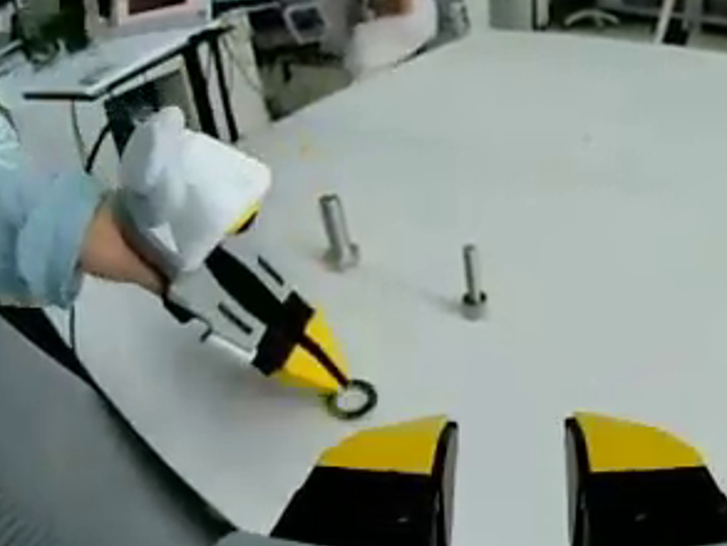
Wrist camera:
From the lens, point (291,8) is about 281 centimetres away.
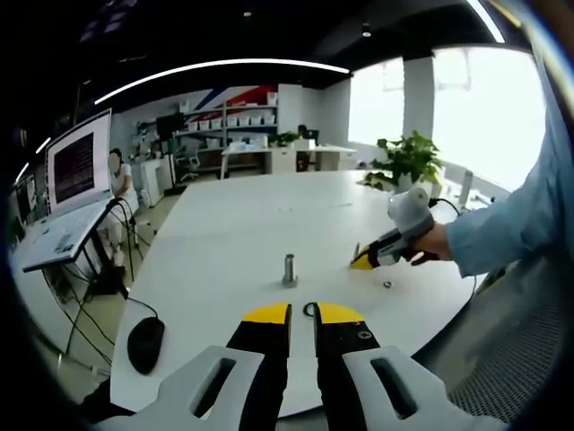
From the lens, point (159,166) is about 284 centimetres away.
